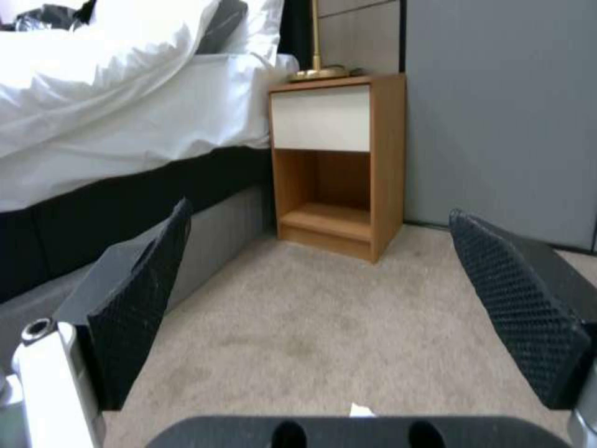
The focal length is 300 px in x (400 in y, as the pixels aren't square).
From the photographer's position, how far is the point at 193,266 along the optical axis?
89.3cm

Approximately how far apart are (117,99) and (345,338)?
626 mm

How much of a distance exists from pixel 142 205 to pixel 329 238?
0.581 m

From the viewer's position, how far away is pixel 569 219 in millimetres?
877

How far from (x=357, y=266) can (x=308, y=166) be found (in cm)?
41.5

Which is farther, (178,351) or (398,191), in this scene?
(398,191)

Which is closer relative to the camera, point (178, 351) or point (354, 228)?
point (178, 351)

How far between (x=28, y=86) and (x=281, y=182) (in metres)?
0.724

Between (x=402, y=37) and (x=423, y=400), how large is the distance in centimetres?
87.1

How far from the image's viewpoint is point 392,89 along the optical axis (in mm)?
927

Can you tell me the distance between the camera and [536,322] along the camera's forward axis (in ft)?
0.264

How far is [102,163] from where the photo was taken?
0.639m

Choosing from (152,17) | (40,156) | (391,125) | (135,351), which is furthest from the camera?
(391,125)

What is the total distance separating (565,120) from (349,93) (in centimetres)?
60.4

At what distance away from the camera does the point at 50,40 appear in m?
0.574

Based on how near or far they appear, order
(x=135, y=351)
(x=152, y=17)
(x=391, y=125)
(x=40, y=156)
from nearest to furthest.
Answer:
(x=135, y=351) → (x=40, y=156) → (x=152, y=17) → (x=391, y=125)

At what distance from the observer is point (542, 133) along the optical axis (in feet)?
2.845

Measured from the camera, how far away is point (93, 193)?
654 mm

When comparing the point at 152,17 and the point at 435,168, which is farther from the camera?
the point at 435,168

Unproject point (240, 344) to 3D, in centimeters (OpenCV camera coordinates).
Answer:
(-13.7, 20.6, 70.4)

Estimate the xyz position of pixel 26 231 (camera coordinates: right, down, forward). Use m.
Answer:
(-0.518, 0.006, 0.569)

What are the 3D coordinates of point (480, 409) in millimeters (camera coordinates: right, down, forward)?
(311, 234, 513)

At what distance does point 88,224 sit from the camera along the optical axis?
25.78 inches
